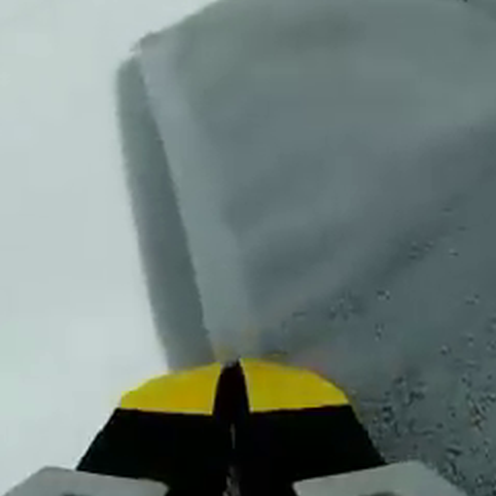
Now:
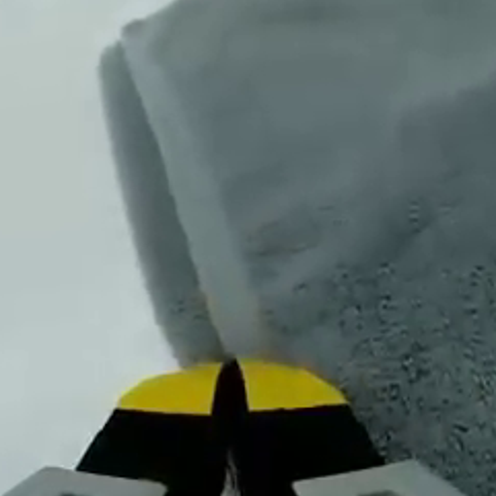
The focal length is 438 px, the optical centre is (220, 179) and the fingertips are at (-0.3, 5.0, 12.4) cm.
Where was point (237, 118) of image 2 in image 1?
[249, 136]
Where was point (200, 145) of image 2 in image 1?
[212, 160]
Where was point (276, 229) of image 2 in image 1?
[283, 247]
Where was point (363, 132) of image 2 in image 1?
[373, 156]
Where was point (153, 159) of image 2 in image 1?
[163, 171]
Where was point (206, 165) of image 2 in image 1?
[218, 181]
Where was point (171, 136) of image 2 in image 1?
[182, 150]
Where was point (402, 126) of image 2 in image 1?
[413, 153]
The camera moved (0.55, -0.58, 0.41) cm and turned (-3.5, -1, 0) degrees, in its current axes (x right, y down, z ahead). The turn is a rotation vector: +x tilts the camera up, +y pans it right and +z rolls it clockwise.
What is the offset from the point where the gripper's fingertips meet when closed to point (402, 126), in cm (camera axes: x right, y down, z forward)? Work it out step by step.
Same point in image 1: (413, 153)
Lens distortion: too large to triangulate
Depth ≈ 14.5 cm
Right of the camera ≈ 6.4 cm
Down from the camera ≈ -1.9 cm
Offset = (right, down, depth) - fingertips = (6.4, -1.9, 14.5) - (-0.3, 5.0, 12.4) = (6.7, -6.9, 2.1) cm
Would closing now pinch that exact spot? no
